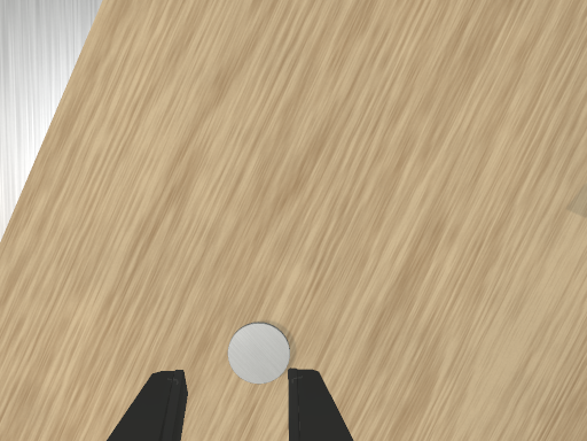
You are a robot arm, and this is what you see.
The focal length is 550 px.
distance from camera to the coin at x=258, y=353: 8.3 inches.
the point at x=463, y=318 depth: 8.4 inches.
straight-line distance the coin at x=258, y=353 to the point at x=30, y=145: 4.6 inches.
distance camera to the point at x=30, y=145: 8.2 inches.
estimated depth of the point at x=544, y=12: 8.0 inches.
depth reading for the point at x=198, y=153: 8.1 inches.
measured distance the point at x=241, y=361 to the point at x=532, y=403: 4.6 inches.
